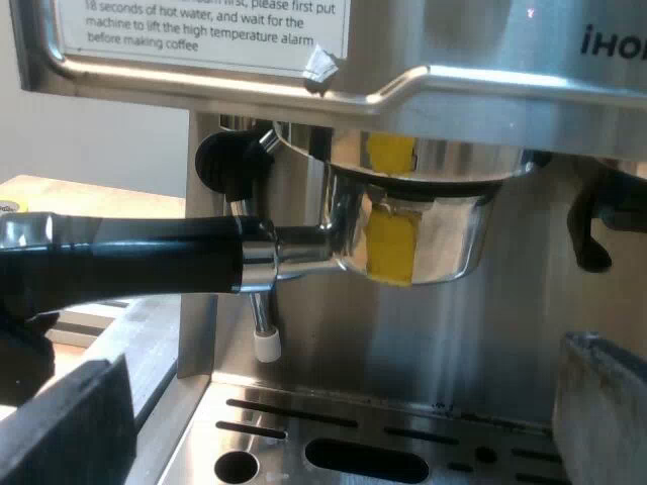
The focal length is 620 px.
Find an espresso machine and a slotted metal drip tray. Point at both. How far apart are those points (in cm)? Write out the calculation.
Espresso machine: pixel (405, 260), depth: about 20.4 cm
Slotted metal drip tray: pixel (250, 434), depth: about 29.0 cm
Offset in the image plane: about 10.4 cm
Depth offset = 29.0 - 20.4 = 8.6 cm
Distance = sqrt(offset in the image plane^2 + depth offset^2) = sqrt(10.4^2 + 8.6^2) = 13.5 cm
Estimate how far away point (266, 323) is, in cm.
30.2
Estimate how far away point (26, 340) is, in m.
0.183
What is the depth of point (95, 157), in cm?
72.3
